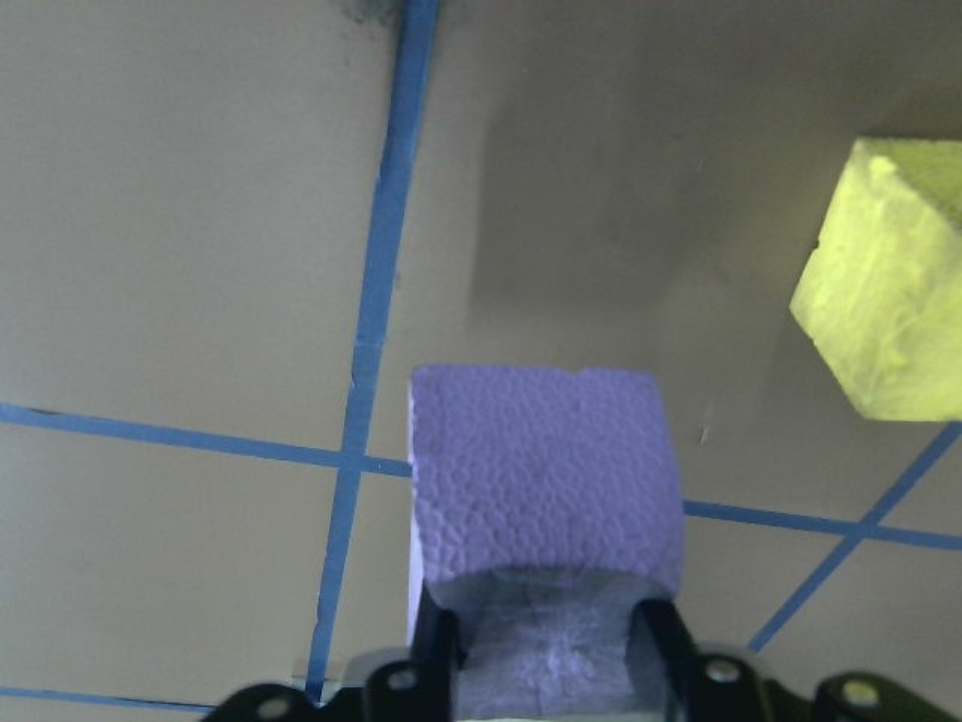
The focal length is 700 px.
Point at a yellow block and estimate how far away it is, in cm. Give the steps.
Position in the image: (877, 301)
Opposite edges: (876, 140), (876, 417)
Size in the image = 417 - 140 = 277 px
Real size ~ 8.0 cm
Depth = focal length * real size / size in the image = 700 * 8.0 / 277 = 20.2 cm
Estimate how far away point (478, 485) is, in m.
0.143
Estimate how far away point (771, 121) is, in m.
0.201
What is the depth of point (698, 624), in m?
0.376
